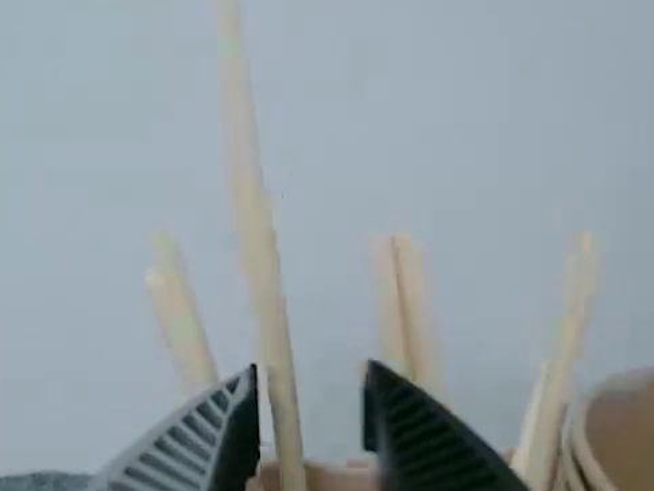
What's the depth to the point at <104, 362>? Spell it out.
thirty-three centimetres

What's the depth to the point at <468, 225>? Spell it out.
thirty-two centimetres

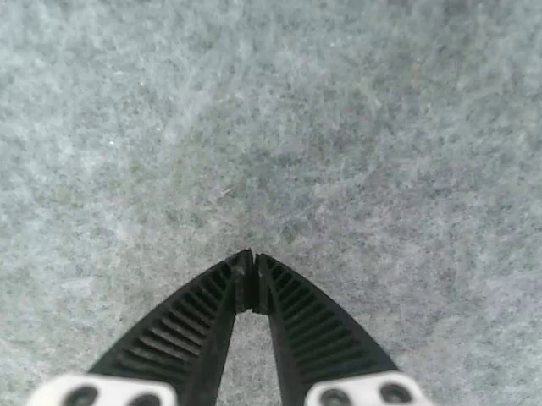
What's the depth to the point at <403, 238>? Spell it out.
thirteen centimetres

What's the depth to the point at <138, 330>? Spell it out.
nine centimetres

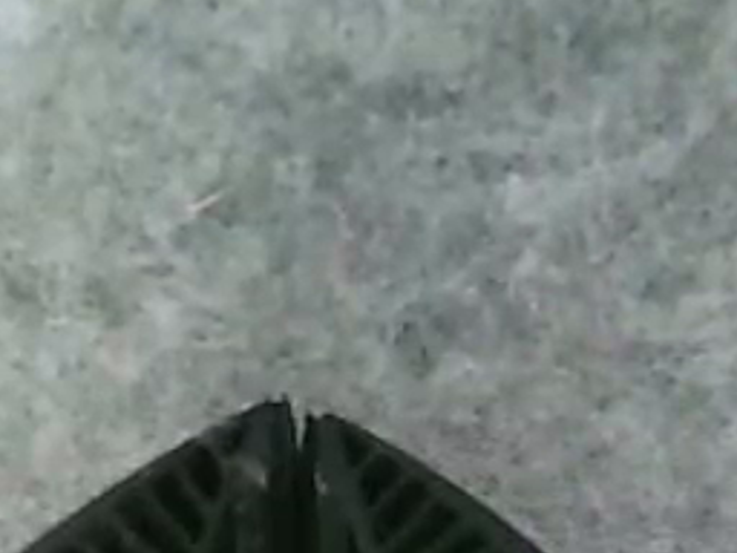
What's the depth to the point at <257, 165>? Spell it out.
twelve centimetres

What's the depth to the point at <249, 436>? Spell it out.
twelve centimetres

